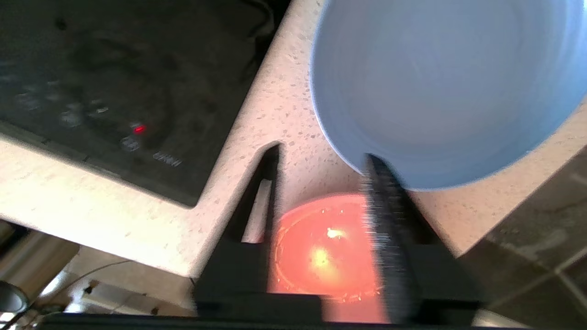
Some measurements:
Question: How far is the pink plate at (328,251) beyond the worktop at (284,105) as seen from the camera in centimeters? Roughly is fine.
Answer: 7 cm.

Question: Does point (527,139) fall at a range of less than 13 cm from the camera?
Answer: No.

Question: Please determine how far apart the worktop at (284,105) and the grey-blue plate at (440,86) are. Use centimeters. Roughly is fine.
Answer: 13 cm.

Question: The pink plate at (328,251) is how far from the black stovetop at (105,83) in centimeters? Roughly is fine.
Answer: 25 cm.

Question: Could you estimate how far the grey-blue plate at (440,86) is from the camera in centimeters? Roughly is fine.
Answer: 24 cm.

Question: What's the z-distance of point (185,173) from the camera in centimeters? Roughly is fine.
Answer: 26 cm.

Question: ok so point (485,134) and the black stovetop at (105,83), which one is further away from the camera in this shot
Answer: Point (485,134).

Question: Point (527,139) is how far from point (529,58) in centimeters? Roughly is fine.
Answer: 7 cm.

